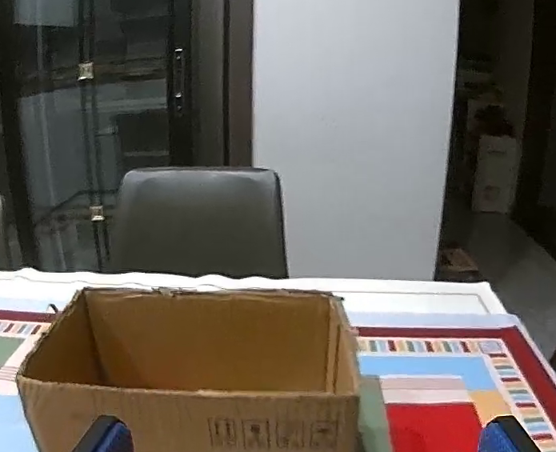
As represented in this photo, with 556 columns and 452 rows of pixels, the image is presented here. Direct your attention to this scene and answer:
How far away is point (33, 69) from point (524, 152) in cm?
309.0

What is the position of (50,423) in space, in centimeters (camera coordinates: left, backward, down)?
(16.0, -29.5, 13.1)

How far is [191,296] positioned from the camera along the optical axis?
1.388 ft

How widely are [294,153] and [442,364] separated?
3.320 feet

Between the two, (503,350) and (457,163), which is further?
(457,163)

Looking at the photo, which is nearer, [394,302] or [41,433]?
[41,433]

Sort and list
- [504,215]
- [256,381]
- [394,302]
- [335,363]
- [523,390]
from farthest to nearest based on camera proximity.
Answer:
[504,215], [394,302], [523,390], [256,381], [335,363]

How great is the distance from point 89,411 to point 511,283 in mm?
2517

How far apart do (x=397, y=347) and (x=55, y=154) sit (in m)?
1.509

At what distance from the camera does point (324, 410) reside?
28.3cm

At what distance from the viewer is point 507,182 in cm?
339.5

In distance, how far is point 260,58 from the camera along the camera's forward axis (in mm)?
1395

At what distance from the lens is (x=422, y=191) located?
1.494 metres

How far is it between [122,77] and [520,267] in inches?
90.52

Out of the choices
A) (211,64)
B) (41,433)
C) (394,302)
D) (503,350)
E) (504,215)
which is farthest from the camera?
(504,215)

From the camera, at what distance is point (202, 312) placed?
1.399ft

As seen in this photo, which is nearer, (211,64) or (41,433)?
(41,433)

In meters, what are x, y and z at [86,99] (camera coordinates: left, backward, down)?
(0.664, -1.594, -0.450)

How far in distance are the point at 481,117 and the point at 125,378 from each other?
143.75 inches

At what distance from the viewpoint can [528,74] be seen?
3.071 metres

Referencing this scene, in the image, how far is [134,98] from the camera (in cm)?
158.0

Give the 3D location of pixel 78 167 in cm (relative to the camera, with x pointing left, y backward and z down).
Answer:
(72.5, -168.6, -22.4)

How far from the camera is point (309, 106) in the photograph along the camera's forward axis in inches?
56.41
